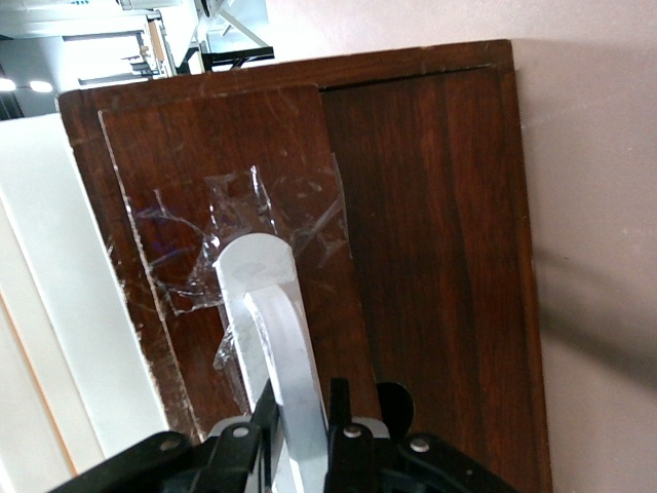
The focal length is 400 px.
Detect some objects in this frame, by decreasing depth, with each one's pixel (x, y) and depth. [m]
dark brown wooden cabinet: [398, 176]; 0.187 m
clear plastic tape: [183, 230]; 0.150 m

